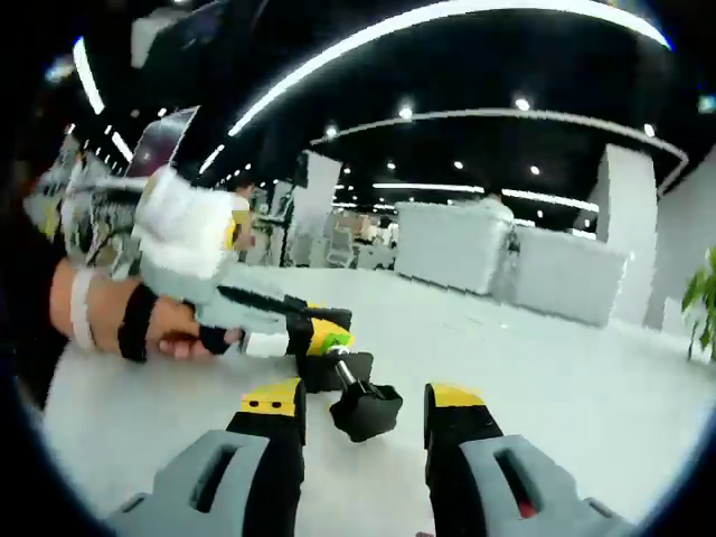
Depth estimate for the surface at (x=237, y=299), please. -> Its depth is about 16 cm.
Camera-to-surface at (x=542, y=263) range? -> Its depth is about 55 cm.
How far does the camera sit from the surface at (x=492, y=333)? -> It's about 34 cm away.
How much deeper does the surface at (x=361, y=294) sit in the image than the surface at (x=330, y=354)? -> Around 34 cm deeper.
